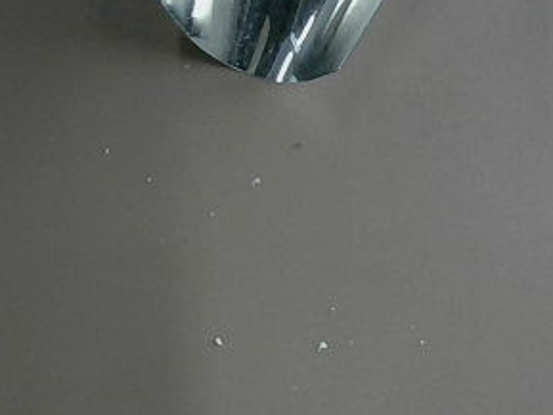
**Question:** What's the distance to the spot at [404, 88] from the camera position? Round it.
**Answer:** Close to 33 centimeters.

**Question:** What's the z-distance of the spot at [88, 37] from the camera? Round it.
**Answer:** Around 34 centimeters.

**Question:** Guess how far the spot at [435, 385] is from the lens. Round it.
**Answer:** 34 centimeters, roughly.

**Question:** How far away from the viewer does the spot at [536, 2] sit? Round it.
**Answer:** Its depth is about 33 centimeters.

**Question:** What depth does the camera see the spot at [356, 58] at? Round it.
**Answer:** It's roughly 33 centimeters from the lens.

